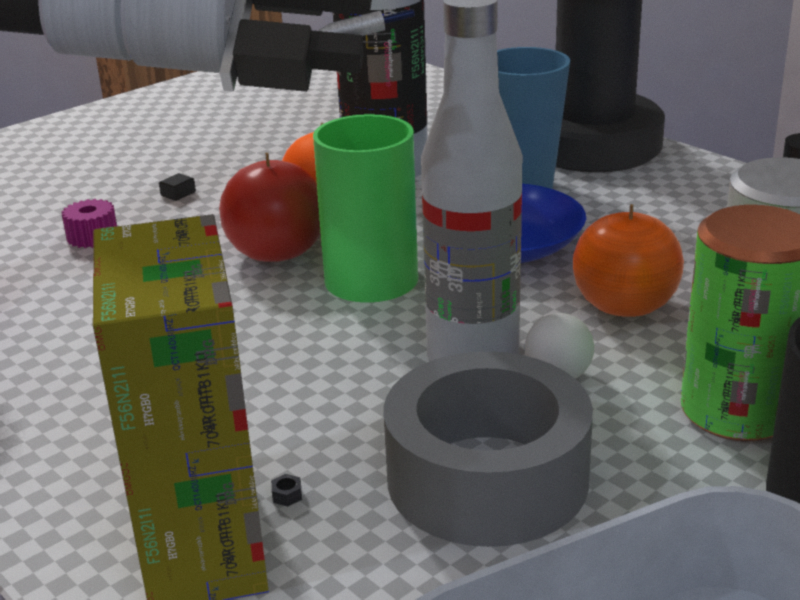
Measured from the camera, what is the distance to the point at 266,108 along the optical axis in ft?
3.83

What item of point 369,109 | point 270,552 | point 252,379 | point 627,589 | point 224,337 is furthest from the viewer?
point 369,109

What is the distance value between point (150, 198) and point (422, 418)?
44.0 centimetres

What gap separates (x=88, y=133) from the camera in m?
1.13

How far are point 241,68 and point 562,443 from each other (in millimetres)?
255

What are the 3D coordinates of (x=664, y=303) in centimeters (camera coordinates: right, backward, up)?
(17.6, -77.2, -0.2)

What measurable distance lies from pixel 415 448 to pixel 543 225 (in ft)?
1.16

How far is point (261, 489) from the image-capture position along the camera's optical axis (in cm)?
64.2

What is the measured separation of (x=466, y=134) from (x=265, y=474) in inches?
8.79

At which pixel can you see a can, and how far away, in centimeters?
(741,319), 62.1 centimeters

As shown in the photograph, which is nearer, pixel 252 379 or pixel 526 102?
pixel 252 379

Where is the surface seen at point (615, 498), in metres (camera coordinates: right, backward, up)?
(0.116, -0.624, -0.107)

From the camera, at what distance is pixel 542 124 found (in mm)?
921

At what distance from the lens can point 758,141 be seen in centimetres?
304.2

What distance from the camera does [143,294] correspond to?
500mm

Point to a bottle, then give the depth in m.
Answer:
(471, 196), 0.668 m

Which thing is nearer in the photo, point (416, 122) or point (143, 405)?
point (143, 405)

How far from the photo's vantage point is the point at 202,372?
0.50 m

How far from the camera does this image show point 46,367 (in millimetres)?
760
